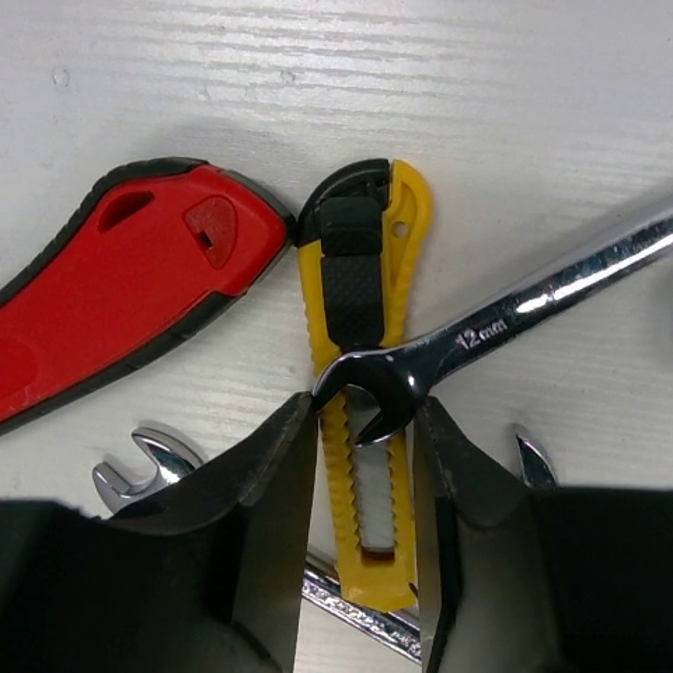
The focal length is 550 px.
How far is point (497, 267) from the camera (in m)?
0.137
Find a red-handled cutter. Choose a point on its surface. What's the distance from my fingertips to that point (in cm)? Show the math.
Where the fingertips would meet: pixel (362, 408), depth ≈ 14.9 cm
Red-handled cutter: pixel (171, 237), depth ≈ 11.9 cm
Forward = object depth - fingertip depth = 11.9 - 14.9 = -3.0 cm
Right of the fingertips ≈ -4.1 cm
Down from the fingertips ≈ -4.1 cm
Total distance = √(forward² + right² + down²) = √((-3.0)² + (-4.1)² + (-4.1)²) = 6.5 cm
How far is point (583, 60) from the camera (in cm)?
12.2
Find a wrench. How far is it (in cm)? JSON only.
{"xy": [398, 375], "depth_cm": 13.6}
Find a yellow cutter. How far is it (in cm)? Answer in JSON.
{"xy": [377, 581], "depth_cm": 15.8}
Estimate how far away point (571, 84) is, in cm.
12.3
